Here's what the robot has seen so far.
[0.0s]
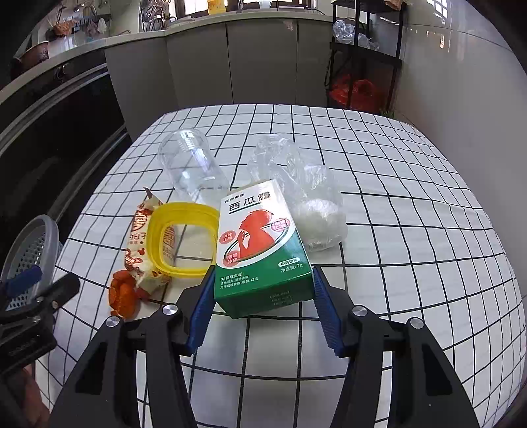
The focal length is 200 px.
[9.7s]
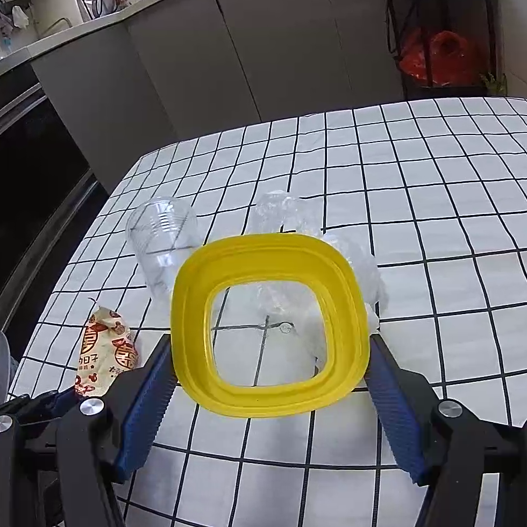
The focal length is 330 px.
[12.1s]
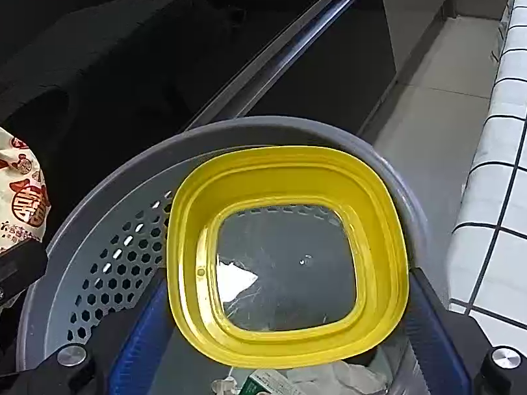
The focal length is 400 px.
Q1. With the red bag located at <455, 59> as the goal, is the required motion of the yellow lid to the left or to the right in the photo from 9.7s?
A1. right

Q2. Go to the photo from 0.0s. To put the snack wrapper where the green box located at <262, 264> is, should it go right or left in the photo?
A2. right

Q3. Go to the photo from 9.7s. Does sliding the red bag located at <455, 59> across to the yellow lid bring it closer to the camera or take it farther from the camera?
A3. closer

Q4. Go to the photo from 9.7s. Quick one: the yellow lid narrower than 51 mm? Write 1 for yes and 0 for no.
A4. 0

